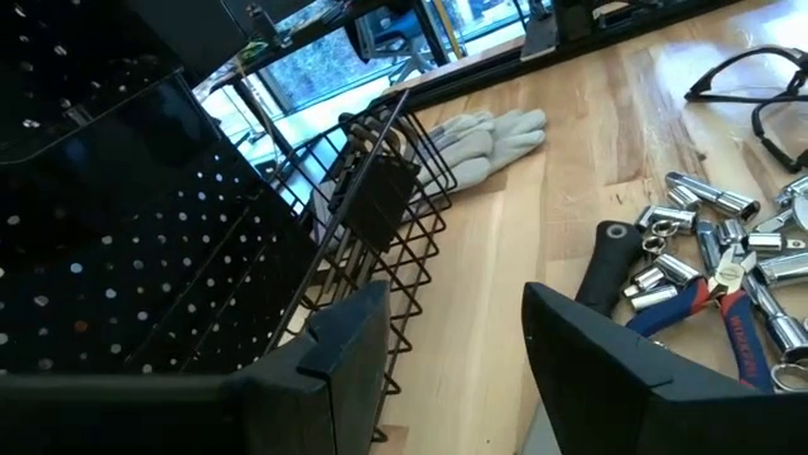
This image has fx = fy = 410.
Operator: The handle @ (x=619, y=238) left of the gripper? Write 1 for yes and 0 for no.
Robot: 0
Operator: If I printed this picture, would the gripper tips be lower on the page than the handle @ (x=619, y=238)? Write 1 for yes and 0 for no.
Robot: 1.
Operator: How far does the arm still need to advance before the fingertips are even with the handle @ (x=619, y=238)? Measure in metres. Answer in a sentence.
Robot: The handle @ (x=619, y=238) lies ahead of the gripper tips, along the gripper axis, by 0.173 m.
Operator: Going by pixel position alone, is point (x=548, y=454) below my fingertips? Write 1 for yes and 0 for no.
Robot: 1.
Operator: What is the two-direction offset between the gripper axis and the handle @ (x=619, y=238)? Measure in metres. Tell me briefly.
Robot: Shift 0.139 m to the right and 0.047 m down.
